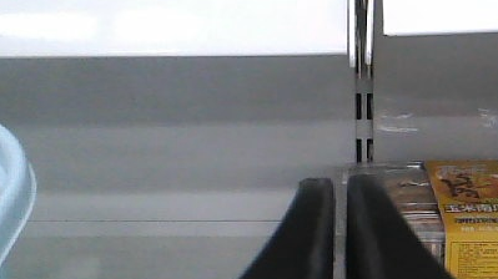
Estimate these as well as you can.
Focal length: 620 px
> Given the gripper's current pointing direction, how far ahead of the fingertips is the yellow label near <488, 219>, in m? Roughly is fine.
That'd be 0.30m.
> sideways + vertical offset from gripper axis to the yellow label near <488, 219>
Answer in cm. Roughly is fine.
Shift 12cm right and 21cm down.
